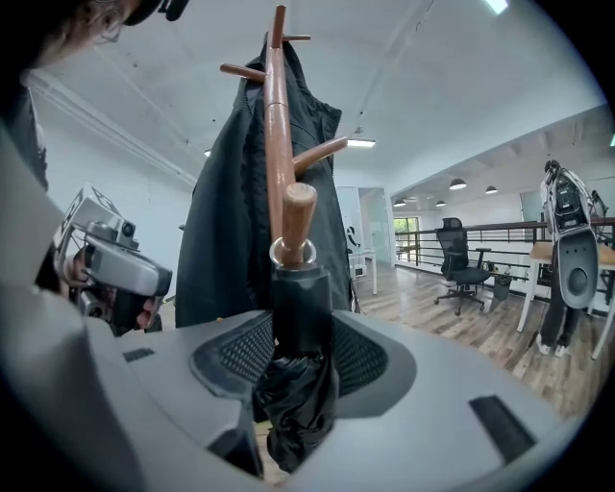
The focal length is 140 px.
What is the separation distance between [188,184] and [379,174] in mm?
5086

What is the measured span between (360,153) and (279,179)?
13.751ft

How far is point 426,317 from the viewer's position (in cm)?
137.7

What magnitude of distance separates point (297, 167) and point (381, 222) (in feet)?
13.934

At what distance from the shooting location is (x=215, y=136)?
2566mm

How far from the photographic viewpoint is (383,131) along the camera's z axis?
2755 mm

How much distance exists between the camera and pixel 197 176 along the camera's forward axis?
3.131 metres

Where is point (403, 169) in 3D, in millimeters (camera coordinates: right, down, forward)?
(2526, -1935, 3197)

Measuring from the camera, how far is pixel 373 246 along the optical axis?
4.006 metres

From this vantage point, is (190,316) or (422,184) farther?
(422,184)

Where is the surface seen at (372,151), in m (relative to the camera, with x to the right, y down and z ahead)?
(1.722, -2.431, 3.301)

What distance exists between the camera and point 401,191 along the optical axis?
11.088ft

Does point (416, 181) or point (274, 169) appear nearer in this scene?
point (274, 169)

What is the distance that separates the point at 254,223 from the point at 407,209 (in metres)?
4.823

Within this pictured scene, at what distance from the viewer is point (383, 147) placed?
3.162m

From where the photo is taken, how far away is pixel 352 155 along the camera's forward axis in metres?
3.404

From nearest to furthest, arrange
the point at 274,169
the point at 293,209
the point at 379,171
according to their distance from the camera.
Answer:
1. the point at 293,209
2. the point at 274,169
3. the point at 379,171

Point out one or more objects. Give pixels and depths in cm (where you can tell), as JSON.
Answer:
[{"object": "metal ring", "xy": [293, 253]}, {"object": "umbrella", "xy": [300, 385]}, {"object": "dark coat", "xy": [232, 221], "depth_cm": 17.4}, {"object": "stand", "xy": [277, 144], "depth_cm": 14.5}]
